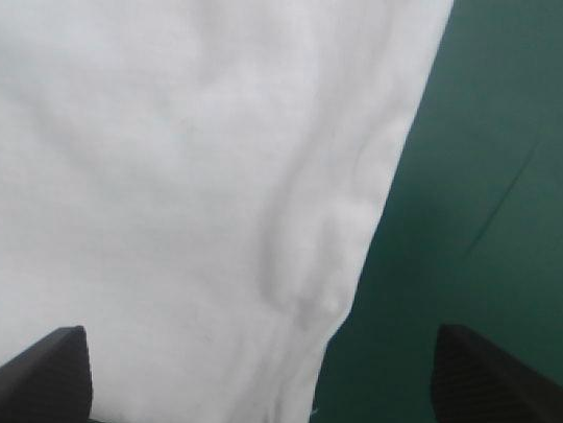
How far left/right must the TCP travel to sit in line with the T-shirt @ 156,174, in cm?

left: 3.5cm

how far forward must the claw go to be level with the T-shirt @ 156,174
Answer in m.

around 0.074m

